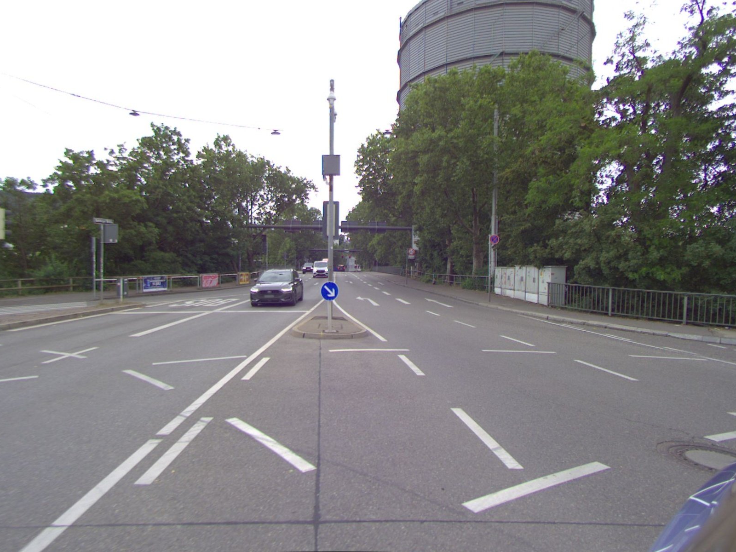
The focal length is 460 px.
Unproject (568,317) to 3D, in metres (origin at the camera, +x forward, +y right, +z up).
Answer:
(15.68, 6.64, -1.31)

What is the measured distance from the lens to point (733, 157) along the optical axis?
2114 centimetres

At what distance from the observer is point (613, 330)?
524 inches

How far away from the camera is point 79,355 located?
7.31 m

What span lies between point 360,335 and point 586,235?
38.3 ft

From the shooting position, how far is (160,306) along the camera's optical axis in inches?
682

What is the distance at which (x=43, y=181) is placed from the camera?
25929 mm

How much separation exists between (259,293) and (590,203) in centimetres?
1424

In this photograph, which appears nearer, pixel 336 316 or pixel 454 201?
pixel 336 316

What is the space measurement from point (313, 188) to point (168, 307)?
3513cm

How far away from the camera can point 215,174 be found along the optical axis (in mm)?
39248

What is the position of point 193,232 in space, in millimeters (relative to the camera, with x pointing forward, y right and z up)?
(40048, -15713, 3717)

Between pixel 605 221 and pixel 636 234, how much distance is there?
47.7 inches

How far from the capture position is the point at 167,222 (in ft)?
110

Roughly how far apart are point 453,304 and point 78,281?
21651 mm

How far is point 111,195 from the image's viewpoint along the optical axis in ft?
86.2

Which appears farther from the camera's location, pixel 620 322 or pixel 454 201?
pixel 454 201

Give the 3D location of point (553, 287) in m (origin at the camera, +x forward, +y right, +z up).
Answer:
(19.12, 7.49, -0.43)

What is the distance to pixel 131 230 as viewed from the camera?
1089 inches

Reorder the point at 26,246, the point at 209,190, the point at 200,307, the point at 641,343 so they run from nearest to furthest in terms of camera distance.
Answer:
the point at 641,343, the point at 200,307, the point at 26,246, the point at 209,190

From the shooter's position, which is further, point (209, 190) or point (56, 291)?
point (209, 190)

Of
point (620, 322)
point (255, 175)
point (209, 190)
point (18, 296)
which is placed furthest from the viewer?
point (255, 175)

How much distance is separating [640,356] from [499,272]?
57.0 feet
